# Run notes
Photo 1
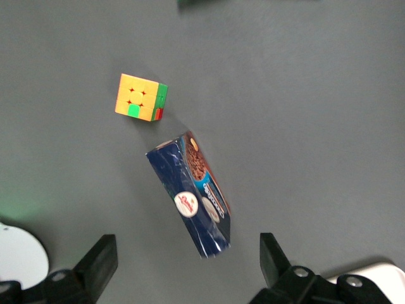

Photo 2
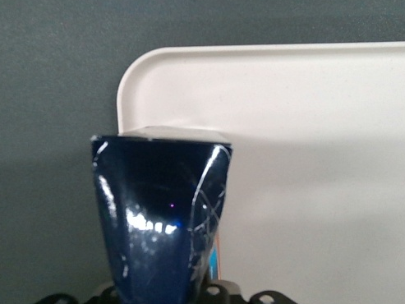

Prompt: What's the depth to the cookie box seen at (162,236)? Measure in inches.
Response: 3.6

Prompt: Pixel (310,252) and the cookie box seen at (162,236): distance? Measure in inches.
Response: 5.0

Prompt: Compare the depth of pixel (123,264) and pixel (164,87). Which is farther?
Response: pixel (164,87)

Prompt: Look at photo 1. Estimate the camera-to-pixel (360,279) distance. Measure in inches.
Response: 3.7

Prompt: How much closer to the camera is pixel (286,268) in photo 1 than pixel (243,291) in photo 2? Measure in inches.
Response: 3.1

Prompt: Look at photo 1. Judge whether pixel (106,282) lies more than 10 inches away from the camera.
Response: No

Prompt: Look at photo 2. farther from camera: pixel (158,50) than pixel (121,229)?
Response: Yes

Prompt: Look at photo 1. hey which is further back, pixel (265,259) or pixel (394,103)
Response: pixel (394,103)

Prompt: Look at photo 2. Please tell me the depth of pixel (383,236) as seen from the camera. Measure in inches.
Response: 7.4

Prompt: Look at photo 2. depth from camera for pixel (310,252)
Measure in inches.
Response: 7.4

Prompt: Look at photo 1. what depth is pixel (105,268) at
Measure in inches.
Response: 5.2

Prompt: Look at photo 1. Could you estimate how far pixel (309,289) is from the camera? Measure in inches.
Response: 3.7

